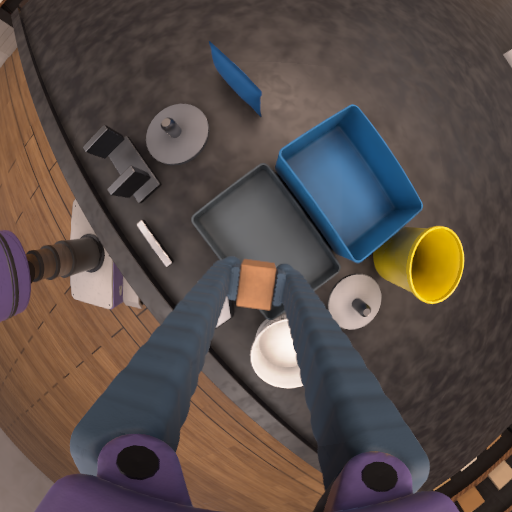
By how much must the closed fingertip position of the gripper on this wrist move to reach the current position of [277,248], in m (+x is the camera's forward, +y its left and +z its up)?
(0.086, -0.033, 0.041)

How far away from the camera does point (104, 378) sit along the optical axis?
4.668ft

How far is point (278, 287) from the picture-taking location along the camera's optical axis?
10.59 inches

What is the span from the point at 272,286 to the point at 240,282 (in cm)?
3.6

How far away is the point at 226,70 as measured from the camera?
0.947 feet

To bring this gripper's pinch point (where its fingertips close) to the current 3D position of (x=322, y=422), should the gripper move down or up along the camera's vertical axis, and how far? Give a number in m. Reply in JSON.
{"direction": "down", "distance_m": 0.036}

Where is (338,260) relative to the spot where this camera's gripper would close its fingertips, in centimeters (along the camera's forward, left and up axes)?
(9.1, -13.5, 2.2)

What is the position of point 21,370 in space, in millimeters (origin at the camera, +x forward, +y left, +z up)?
(1475, 2343, -1144)

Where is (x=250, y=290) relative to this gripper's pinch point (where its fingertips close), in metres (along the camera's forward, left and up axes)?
(-0.024, 0.007, -0.009)

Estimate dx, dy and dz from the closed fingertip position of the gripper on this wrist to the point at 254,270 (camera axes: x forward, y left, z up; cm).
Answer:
(-2.8, 0.3, 1.4)

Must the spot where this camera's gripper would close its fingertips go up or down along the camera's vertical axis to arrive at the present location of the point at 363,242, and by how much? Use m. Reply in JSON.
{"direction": "up", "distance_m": 0.050}

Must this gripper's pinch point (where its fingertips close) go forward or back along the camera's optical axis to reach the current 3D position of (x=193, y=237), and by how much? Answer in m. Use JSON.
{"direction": "forward", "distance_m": 0.090}

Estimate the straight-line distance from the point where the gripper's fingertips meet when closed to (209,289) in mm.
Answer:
127

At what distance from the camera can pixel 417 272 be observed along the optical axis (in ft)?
1.208

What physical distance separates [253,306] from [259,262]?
54 millimetres

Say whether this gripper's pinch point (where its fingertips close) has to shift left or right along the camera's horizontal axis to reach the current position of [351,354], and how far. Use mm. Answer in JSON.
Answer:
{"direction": "right", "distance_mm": 44}

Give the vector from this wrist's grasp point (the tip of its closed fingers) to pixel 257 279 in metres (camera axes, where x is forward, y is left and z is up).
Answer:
(-0.026, -0.001, 0.003)

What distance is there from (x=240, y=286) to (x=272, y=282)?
0.036 m

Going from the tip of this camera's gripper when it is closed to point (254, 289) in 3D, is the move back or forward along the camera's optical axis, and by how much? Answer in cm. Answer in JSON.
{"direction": "back", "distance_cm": 2.5}

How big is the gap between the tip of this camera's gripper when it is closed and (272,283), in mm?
32
